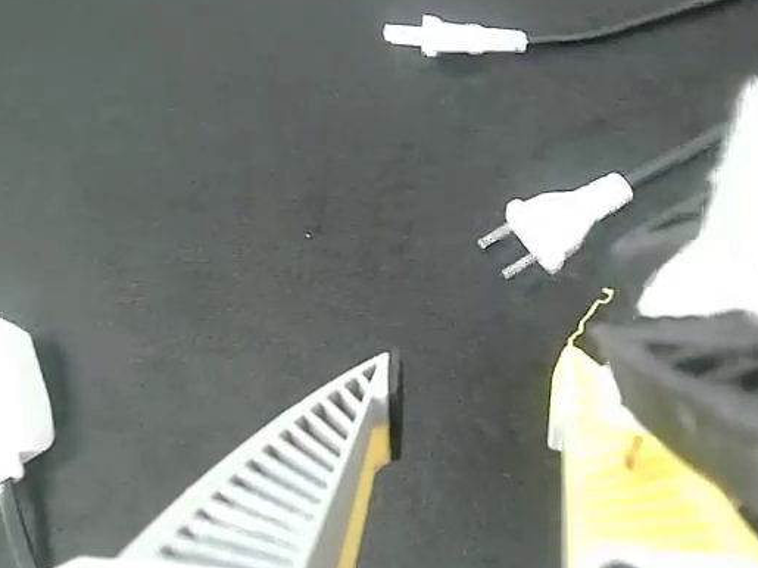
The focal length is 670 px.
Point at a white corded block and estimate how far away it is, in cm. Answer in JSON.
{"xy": [13, 431], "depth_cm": 20.9}
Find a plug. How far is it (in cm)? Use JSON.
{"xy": [551, 222], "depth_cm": 21.5}
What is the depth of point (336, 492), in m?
0.092
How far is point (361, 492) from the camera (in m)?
0.106
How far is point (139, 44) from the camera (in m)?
0.324
